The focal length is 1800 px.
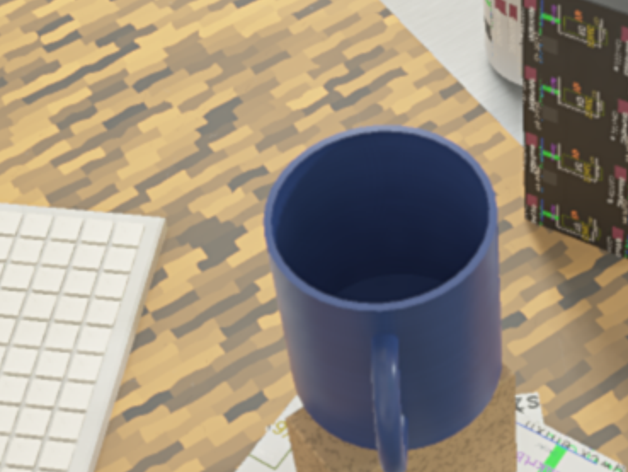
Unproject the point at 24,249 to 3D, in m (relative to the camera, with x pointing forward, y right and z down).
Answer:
(1.084, -0.171, 0.008)

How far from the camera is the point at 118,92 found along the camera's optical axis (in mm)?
1177

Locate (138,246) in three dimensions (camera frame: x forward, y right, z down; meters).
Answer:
(1.079, -0.104, 0.006)

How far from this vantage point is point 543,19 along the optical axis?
93.4cm

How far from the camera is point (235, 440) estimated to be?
1.008 m

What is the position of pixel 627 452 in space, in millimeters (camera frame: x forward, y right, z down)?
(977, 171, 118)

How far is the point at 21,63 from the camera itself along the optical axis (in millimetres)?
1201

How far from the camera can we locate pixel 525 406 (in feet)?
3.165

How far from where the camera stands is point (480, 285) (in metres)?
0.686

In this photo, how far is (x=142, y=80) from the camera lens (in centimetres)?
118.1

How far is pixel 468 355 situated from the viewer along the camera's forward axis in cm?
71.2

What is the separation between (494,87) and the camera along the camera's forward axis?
1147 mm
